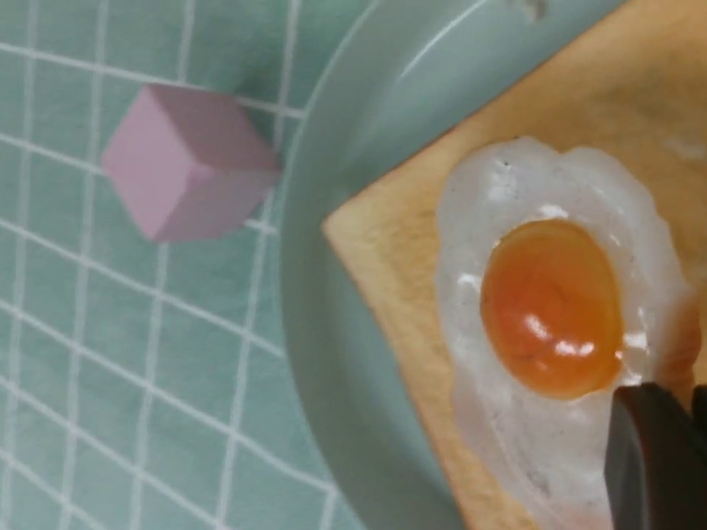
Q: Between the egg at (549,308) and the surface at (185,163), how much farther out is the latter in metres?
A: approx. 0.080 meters
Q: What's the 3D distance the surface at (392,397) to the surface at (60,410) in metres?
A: approx. 0.213 meters
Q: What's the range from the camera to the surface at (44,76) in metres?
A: approx. 0.328 meters
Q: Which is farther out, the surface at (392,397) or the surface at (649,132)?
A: the surface at (392,397)
